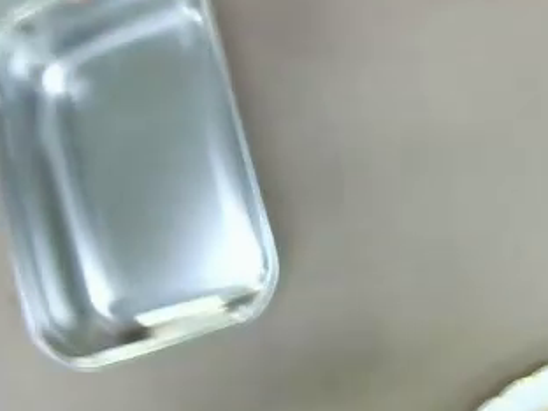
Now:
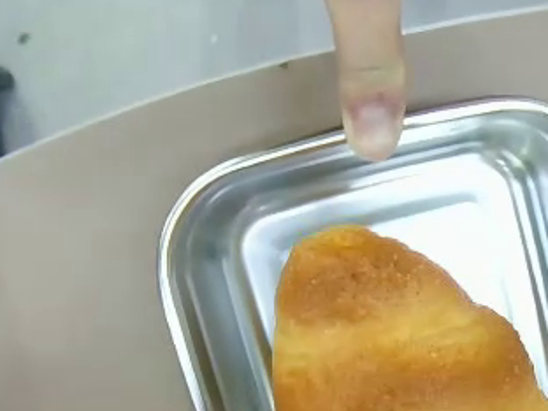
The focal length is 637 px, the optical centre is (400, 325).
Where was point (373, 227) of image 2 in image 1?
[117, 58]
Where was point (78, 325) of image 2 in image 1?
out of view
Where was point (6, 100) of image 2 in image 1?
hidden
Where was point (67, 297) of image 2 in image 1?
out of view
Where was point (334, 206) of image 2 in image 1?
[96, 49]
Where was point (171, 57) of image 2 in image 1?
hidden
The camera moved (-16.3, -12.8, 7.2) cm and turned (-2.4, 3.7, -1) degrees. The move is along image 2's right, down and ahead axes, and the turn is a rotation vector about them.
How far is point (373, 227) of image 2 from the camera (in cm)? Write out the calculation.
In image 1: (117, 58)
Lens distortion: too large to triangulate
Estimated depth: about 21.6 cm
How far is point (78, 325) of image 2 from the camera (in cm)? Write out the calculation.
In image 1: out of view, so can't triangulate
Estimated depth: about 21.4 cm
